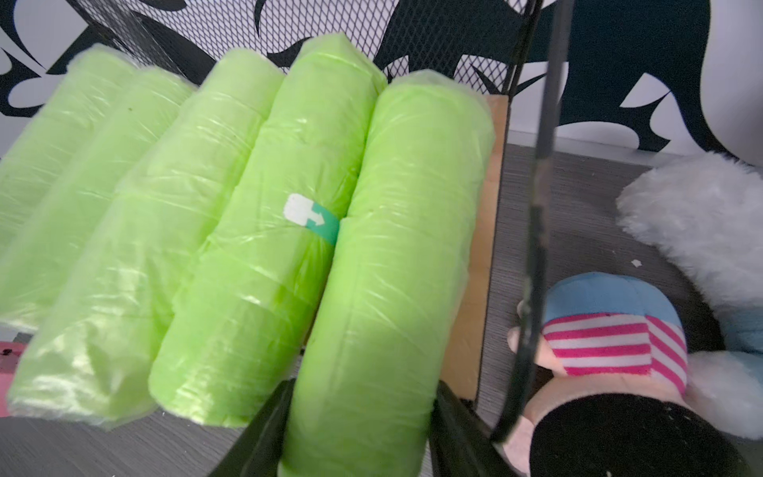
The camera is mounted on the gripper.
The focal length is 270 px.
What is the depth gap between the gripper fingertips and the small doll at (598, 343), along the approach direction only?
The small doll at (598, 343): 7.4 cm.
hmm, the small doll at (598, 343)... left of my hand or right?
Easy: right.
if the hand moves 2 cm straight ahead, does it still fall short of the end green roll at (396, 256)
No
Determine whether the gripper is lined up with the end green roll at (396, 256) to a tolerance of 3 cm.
No
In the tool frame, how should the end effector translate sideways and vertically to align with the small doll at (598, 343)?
Shift 15.8 cm right and 5.3 cm down.
